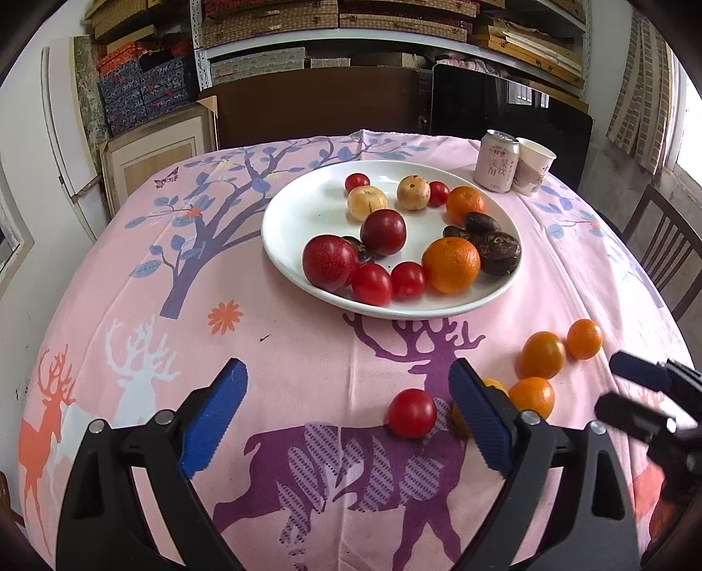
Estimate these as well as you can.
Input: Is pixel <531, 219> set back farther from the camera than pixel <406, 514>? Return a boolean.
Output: True
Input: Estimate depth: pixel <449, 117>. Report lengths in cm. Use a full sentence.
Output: Along the camera's viewing axis, pixel <449, 117> is 188.5 cm out.
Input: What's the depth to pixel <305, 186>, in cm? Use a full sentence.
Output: The camera sees pixel <305, 186> at a depth of 30.0 cm.
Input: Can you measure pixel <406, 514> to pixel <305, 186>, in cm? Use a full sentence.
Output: Measured in 3D, the distance from pixel <406, 514> to pixel <305, 186> is 32.5 cm.
